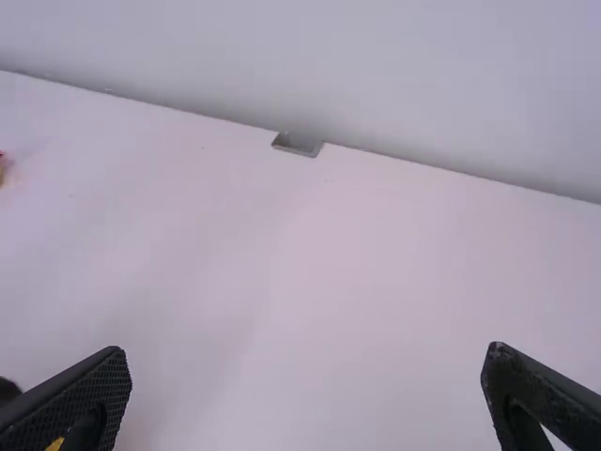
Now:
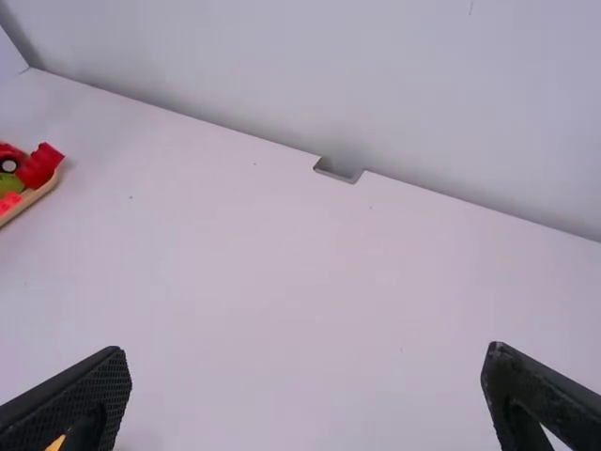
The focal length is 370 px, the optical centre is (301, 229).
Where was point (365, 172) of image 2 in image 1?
[325, 144]
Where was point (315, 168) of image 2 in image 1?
[273, 144]
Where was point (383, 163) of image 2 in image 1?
[343, 133]
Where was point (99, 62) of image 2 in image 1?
[29, 47]
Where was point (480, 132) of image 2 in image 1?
[438, 91]
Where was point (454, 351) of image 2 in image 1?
[426, 322]
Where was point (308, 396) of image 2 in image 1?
[279, 384]
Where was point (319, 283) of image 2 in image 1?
[284, 264]
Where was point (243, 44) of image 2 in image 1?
[182, 15]
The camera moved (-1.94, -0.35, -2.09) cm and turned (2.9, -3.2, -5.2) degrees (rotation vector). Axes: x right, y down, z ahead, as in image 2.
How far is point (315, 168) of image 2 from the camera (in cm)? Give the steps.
In image 1: (273, 144)
Lens distortion: small
Corrected for the turn = (273, 144) rotated by (-2.9, 3.2, 5.2) degrees = (301, 162)
Parallax in x = 301 - 315 = -14 px
Pixels from centre = 301 - 301 = 0 px
Depth = (focal length * move right - pixels from centre * move ahead) / parallax = (370 * (-1.94) - 0 * (-2.09)) / (-14) = (-717.8 - 0) / (-14) = -717.8 / (-14) = 51.3 cm
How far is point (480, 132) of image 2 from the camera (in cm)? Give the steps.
In image 1: (438, 91)
Lens distortion: small
Corrected for the turn = (438, 91) rotated by (-2.9, 3.2, 5.2) degrees = (471, 123)
Parallax in x = 471 - 480 = -9 px, too small to triangulate
Estimated depth ≈ 39.0 cm
